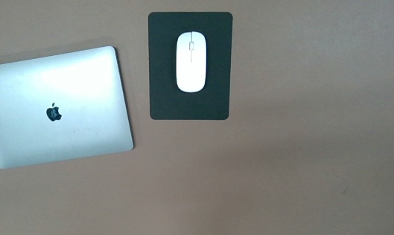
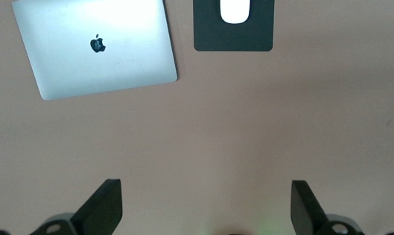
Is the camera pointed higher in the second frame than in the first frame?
No

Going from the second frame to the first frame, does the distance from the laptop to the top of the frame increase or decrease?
Increase

